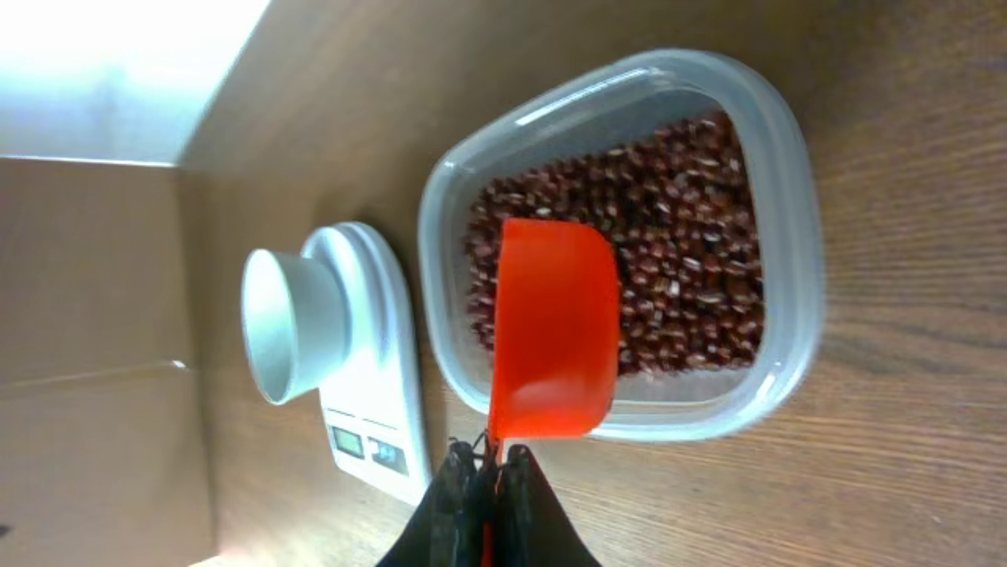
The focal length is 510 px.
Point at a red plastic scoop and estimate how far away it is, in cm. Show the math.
Location: (557, 281)
Edges: (496, 329), (617, 336)
Apparent size = sqrt((617 - 496)^2 + (336 - 329)^2) = 121 px
True size: about 2.3 cm
Depth = focal length * true size / apparent size = 510 * 2.3 / 121 = 9.7 cm
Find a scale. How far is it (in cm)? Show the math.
Location: (372, 402)
Edges: (348, 222), (383, 491)
Apparent size = sqrt((383 - 348)^2 + (491 - 222)^2) = 271 px
True size: about 22.1 cm
Depth = focal length * true size / apparent size = 510 * 22.1 / 271 = 41.6 cm
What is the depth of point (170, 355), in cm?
103.2
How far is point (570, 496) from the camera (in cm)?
28.3
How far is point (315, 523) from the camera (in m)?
0.59
